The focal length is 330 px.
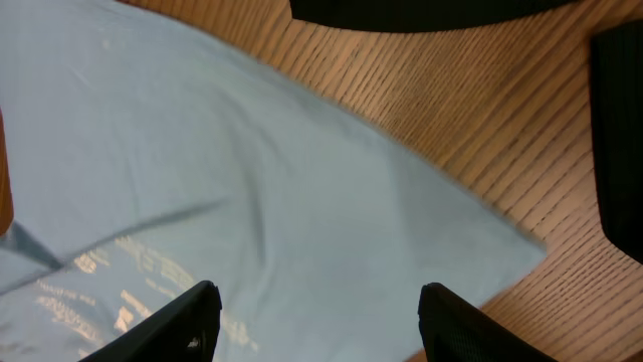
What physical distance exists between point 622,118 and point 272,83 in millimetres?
225

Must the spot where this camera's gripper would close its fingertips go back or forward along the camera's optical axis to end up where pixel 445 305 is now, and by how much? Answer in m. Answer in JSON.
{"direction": "back", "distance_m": 0.018}

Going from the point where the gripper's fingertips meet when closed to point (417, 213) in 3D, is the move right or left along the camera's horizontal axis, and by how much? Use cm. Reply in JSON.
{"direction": "right", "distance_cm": 7.6}

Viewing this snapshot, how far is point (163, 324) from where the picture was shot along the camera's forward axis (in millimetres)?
66

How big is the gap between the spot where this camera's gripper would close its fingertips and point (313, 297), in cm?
21.8

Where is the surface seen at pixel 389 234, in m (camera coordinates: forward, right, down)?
(0.260, 0.056, 0.044)

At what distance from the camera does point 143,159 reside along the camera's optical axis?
12.41 inches

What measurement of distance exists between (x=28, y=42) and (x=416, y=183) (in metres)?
0.389

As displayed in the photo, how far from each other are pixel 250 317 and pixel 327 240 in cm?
12.9

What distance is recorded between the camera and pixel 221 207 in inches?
11.95

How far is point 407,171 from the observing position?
0.790ft

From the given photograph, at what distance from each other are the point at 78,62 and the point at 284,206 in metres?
0.239

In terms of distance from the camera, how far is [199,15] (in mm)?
255

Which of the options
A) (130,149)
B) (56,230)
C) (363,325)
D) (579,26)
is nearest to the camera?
(579,26)

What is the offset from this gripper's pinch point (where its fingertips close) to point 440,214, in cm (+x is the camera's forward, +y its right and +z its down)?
(14.8, 9.1, -0.9)

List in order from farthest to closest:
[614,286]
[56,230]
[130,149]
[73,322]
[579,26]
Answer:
[73,322] → [56,230] → [130,149] → [614,286] → [579,26]

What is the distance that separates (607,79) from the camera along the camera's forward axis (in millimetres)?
185

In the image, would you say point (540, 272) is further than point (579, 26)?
Yes

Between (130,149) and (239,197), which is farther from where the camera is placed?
(130,149)

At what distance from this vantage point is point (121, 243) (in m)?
0.360

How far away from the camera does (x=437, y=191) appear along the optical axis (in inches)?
9.38

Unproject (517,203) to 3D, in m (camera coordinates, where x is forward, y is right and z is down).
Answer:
(0.224, 0.138, 0.017)

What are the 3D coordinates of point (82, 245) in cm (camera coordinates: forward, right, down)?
(38.2, -27.9, 7.8)

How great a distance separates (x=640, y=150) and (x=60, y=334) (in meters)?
0.653

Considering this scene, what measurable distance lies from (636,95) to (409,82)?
4.93 inches

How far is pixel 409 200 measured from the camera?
0.247m
